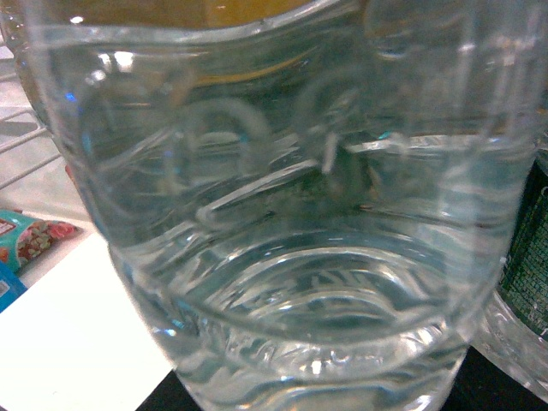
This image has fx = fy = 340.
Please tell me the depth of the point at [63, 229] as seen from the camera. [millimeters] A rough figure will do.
680 millimeters
